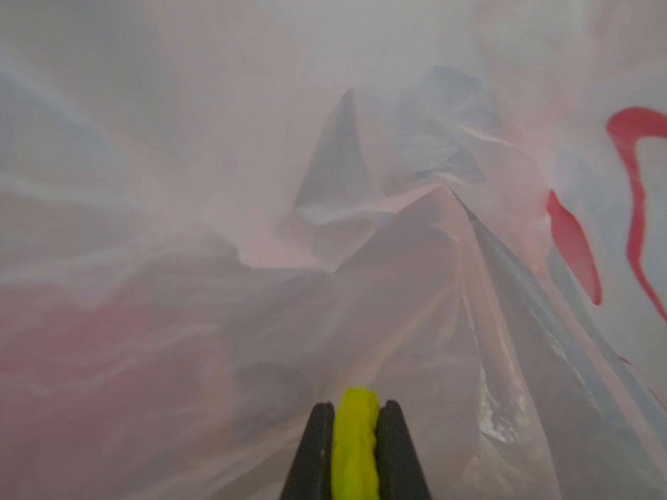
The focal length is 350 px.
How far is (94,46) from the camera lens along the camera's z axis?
26.6 cm

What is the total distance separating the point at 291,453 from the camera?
217 millimetres

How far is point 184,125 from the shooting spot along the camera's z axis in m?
0.259

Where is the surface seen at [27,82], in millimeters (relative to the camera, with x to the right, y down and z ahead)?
(-211, -110, 249)

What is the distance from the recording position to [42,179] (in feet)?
0.781

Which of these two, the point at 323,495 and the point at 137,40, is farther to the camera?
the point at 137,40

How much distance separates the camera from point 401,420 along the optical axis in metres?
0.086

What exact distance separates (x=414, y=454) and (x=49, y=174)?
0.275 meters

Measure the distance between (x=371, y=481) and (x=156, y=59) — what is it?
1.000 ft

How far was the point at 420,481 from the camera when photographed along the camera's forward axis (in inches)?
2.70

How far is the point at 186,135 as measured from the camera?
25.8cm

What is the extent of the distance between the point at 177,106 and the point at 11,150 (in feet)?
0.340

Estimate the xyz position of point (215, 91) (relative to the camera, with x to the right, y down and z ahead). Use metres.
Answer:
(-0.091, -0.116, 0.271)

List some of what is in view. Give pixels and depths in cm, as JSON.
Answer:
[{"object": "glossy yellow fruit", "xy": [355, 464], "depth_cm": 7.4}]

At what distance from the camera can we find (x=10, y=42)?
256mm
